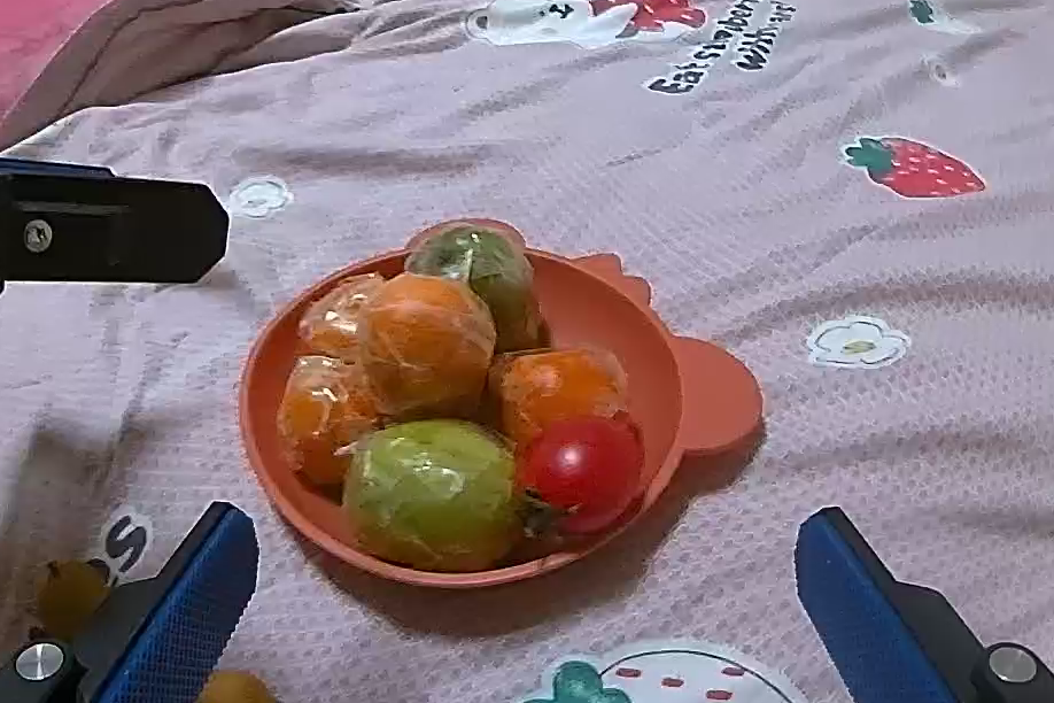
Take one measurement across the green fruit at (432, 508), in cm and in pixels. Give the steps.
Actual size ≈ 3.9 cm
Opposite edges: (432, 420), (432, 570)
Size in the image = 570 - 420 = 150 px
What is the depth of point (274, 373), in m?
0.23
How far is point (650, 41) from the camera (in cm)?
42.7
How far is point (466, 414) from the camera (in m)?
0.20
